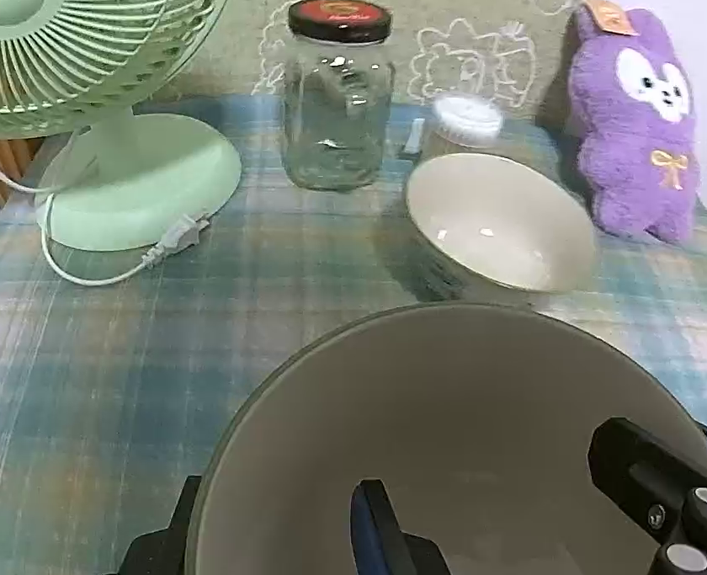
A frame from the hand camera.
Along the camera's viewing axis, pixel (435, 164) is 32.1cm out.
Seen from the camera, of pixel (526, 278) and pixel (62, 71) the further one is pixel (526, 278).
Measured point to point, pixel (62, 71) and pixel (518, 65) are 40.5cm apart.
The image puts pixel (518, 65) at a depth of 45.7cm.
